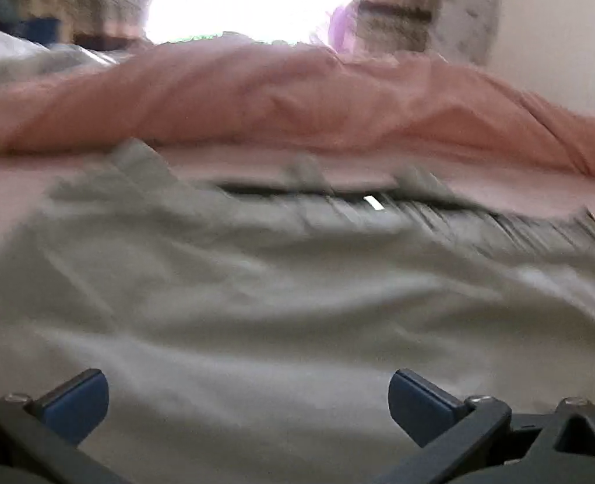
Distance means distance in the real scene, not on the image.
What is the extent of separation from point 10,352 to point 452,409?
0.20m

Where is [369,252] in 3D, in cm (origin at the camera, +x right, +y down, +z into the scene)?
(5.2, 0.7, 30.9)

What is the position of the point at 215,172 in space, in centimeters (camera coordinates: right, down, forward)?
(-10.3, -8.8, 54.4)

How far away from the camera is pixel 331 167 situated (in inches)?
24.16

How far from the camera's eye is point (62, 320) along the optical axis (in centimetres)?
20.5

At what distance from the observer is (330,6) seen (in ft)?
8.34

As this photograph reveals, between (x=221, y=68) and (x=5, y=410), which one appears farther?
(x=221, y=68)

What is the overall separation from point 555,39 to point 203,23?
2066 mm

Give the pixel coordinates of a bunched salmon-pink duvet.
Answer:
(300, 102)

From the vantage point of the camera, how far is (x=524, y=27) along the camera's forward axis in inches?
71.81

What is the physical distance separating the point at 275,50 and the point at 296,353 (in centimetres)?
58.7

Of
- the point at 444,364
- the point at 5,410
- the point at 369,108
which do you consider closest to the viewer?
the point at 5,410

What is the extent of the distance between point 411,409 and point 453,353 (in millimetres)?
128

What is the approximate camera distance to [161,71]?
1.924 feet

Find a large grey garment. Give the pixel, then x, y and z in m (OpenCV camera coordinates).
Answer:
(242, 295), at (-0.033, 0.032, 0.258)

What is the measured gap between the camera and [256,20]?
2.57m

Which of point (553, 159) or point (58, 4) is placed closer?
point (553, 159)

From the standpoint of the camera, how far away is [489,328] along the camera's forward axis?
25.7cm

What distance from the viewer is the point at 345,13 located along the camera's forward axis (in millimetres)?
2400
